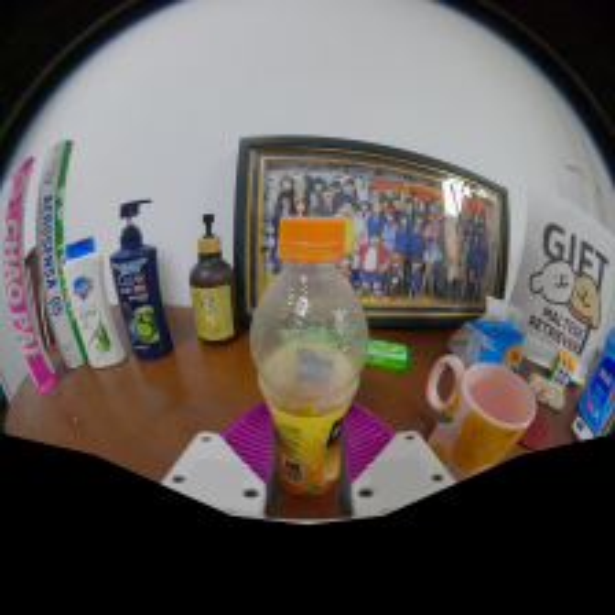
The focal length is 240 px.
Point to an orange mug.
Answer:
[487, 415]

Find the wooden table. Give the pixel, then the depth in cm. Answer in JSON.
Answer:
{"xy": [166, 407], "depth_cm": 24.3}

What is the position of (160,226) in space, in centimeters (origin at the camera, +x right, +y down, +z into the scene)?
(-33.7, -18.1, 44.6)

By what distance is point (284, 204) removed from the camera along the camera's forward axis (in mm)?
395

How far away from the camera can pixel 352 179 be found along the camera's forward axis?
0.394 m

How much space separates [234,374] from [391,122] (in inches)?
22.99

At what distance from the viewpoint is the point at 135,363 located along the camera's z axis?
30.8cm

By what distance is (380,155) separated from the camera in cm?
36.2

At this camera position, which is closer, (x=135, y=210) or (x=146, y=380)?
(x=135, y=210)

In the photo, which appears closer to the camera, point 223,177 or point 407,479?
point 407,479

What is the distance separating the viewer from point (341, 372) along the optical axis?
0.299 ft

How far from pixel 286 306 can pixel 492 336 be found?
37.8 centimetres

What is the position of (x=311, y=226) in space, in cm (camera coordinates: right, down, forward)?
(0.1, -2.9, 8.3)

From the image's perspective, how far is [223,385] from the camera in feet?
0.974

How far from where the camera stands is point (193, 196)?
1.409 feet

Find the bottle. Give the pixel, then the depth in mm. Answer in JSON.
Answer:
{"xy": [306, 344], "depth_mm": 87}

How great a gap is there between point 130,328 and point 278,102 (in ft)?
1.688

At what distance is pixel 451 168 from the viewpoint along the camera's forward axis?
36.3 centimetres

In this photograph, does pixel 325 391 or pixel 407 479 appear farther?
pixel 325 391

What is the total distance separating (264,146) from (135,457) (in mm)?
493
